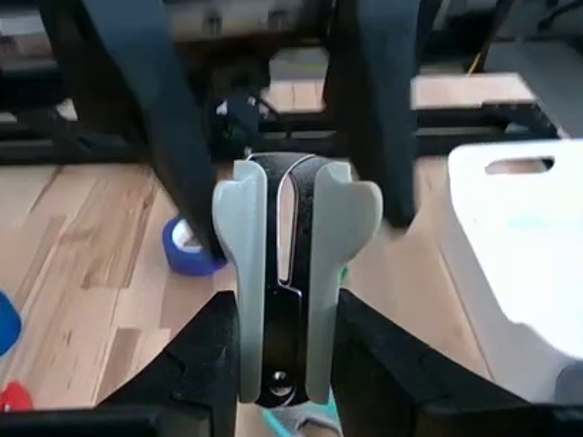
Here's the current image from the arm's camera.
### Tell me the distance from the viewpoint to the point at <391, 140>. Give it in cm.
approximately 10.6 cm

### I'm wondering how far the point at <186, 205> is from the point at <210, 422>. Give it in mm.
approximately 47 mm

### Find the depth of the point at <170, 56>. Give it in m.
approximately 0.104 m

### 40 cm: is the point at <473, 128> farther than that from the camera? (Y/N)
Y

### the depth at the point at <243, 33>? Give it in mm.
approximately 137 mm

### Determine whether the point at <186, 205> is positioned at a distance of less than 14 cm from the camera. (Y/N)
Y

